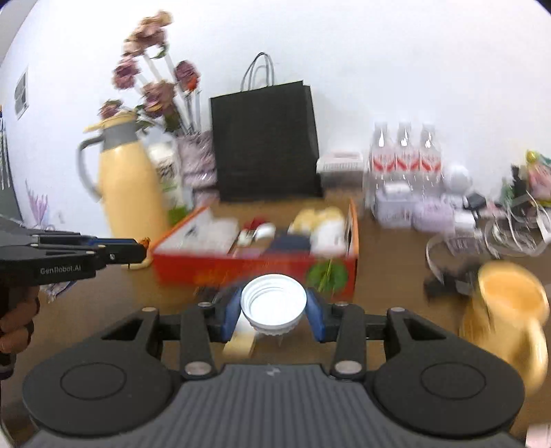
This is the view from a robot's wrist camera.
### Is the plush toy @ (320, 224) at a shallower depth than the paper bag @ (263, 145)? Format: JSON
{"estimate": true}

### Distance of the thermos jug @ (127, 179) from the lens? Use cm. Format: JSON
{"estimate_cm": 42.5}

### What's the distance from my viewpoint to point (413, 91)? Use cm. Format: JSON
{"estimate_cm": 49.6}

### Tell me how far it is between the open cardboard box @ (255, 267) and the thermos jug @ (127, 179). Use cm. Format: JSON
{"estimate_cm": 30.4}

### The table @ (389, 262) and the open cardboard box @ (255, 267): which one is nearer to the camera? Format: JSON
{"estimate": "open cardboard box"}

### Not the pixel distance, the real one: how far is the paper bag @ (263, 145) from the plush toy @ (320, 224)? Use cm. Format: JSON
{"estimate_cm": 24.2}

